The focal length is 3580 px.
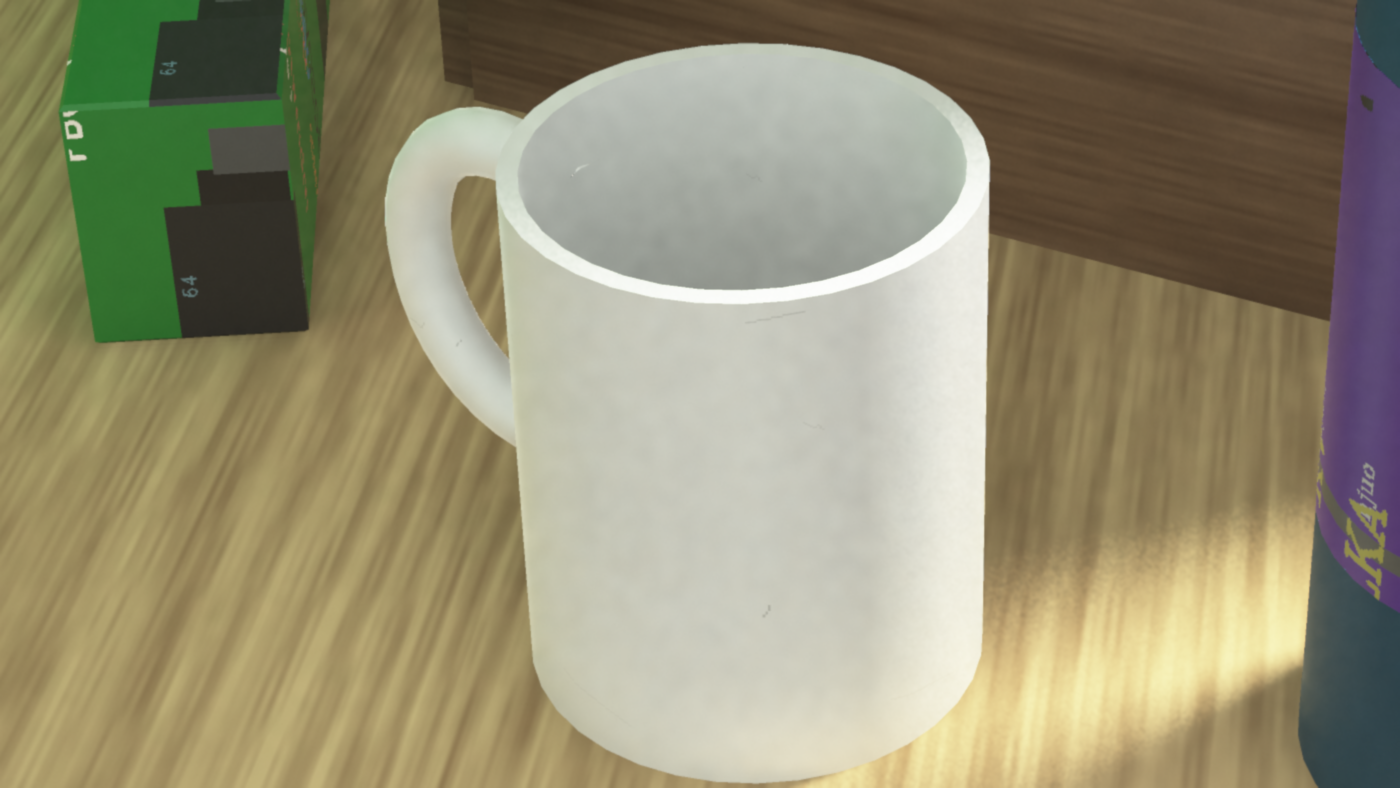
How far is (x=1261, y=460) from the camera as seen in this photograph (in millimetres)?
562

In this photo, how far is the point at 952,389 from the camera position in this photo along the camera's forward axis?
0.48 meters

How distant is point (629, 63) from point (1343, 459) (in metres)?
0.12

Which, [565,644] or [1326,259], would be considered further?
[1326,259]

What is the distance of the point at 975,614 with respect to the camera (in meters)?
0.52

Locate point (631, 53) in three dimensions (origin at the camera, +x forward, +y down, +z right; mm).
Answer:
(637, -61, -12)

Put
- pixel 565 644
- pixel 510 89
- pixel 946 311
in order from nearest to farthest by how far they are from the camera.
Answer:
pixel 946 311, pixel 565 644, pixel 510 89

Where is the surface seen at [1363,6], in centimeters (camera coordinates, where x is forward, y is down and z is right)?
(43.6, -4.7, 8.1)

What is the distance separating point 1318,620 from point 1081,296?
0.12 meters

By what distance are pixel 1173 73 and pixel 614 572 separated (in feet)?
0.49

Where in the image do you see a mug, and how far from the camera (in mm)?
[729,429], 469 mm

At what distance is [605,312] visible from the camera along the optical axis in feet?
1.52

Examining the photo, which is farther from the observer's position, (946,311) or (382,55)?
(382,55)

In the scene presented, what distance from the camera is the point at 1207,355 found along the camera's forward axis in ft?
1.92

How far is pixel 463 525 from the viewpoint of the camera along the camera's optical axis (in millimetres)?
555

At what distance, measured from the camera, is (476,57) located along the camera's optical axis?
25.81 inches

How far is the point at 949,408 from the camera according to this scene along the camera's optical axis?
0.48 meters
